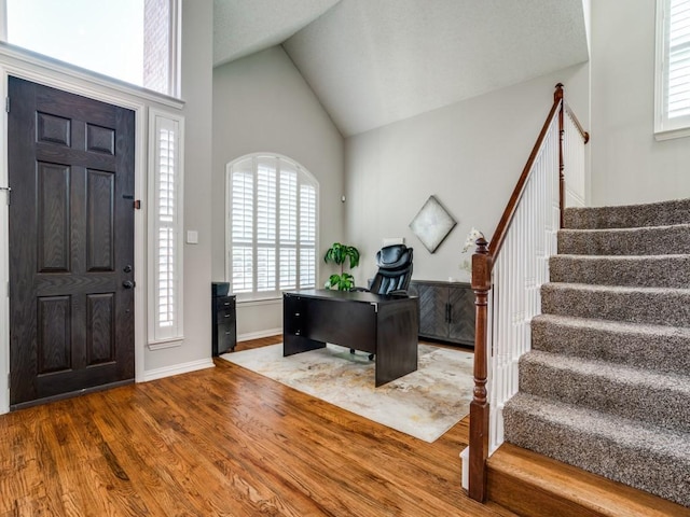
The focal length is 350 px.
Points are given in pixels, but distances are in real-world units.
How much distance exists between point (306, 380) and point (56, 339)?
2.07m

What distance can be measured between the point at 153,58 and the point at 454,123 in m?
3.86

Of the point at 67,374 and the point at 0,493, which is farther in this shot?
the point at 67,374

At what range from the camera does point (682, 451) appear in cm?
137

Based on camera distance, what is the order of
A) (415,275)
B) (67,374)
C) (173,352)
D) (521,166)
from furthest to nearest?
(415,275) → (521,166) → (173,352) → (67,374)

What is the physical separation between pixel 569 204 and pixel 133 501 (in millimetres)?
3827

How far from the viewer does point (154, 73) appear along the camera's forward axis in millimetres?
3695

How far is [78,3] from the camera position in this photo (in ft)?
10.7

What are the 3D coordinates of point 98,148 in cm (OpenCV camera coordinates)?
(-211, -95, 301)

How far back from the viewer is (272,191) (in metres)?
5.35

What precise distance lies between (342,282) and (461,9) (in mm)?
3881

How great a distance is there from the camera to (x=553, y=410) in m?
1.74

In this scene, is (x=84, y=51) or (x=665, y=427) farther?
(x=84, y=51)

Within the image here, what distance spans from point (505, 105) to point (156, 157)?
4.22m

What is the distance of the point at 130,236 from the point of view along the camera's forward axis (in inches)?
126

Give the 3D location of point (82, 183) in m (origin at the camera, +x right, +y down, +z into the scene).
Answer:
(-2.18, -0.62, 2.93)

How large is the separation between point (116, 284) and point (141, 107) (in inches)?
64.3

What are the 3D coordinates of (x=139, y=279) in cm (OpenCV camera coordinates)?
(-189, 19, 323)

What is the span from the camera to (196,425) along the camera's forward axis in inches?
94.4

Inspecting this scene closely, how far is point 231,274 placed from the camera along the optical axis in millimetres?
4922

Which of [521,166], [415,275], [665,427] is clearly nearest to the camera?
[665,427]

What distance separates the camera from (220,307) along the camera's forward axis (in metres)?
4.20
